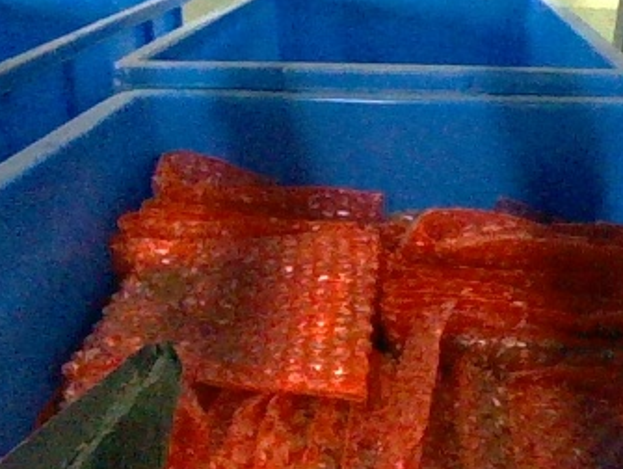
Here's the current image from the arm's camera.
Q1. Which is more close to camera, the spot at pixel (x=250, y=190) or the spot at pixel (x=26, y=10)? Return JSON.
A1. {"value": "spot at pixel (x=250, y=190)"}

Q2. From the camera, how far is the spot at pixel (x=555, y=402)? Give it in centimeters. Return JSON.
A2. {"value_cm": 34.4}

Q3. Need depth of the spot at pixel (x=168, y=214) from the camera. Give it in centimeters. Return JSON.
A3. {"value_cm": 43.9}

Q4. Estimate the camera's range to the spot at pixel (x=584, y=451). Give it in centimeters. Return JSON.
A4. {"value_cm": 31.9}

Q5. I'm wondering how far the spot at pixel (x=26, y=10) is from the spot at pixel (x=503, y=226). Give it in centimeters. Return JSON.
A5. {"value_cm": 77.5}

Q6. Estimate the real-world distance between the spot at pixel (x=250, y=190) and the spot at pixel (x=555, y=402). Give it in centimeters. Return JSON.
A6. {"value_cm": 21.1}

Q7. Is the spot at pixel (x=503, y=226) less than 90 centimeters out from the lens? Return JSON.
A7. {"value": true}

Q8. Please tell me the depth of the spot at pixel (x=430, y=268) as seen from the camera. Give it in centimeters. Return JSON.
A8. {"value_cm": 39.2}

